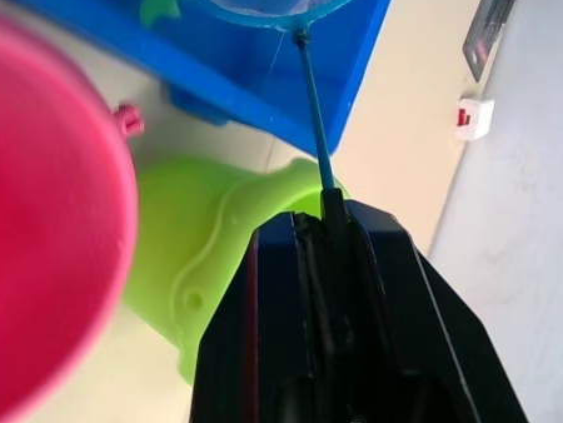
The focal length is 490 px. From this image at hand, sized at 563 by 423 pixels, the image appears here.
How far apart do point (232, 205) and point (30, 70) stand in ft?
0.313

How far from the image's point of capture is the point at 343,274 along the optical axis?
0.240 feet

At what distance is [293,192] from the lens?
195 millimetres

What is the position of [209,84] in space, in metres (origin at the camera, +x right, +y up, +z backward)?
(-0.027, 0.048, -0.186)

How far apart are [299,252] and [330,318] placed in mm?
12

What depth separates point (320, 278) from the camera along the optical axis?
0.071m

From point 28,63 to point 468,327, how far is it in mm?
115

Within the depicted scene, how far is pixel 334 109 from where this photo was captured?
0.797 feet

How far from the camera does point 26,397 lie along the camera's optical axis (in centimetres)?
14.5

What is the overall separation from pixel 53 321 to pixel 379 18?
0.206 metres

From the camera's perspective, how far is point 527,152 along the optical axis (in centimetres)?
65.0

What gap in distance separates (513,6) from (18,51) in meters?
0.658

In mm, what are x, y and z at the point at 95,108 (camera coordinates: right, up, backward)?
(-52, 29, -136)

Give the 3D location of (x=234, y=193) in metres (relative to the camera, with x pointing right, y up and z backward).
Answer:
(-0.020, 0.008, -0.205)

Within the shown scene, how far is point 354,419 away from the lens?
6.7 cm

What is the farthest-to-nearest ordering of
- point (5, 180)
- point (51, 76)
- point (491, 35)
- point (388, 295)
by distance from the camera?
point (491, 35), point (5, 180), point (51, 76), point (388, 295)

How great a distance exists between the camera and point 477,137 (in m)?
0.630

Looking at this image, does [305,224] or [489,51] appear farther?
[489,51]

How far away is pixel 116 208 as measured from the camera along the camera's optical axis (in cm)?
15.3

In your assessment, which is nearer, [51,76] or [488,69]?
[51,76]

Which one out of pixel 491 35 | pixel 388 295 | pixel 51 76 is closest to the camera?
pixel 388 295

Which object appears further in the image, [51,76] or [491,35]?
[491,35]

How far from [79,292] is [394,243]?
0.124 meters
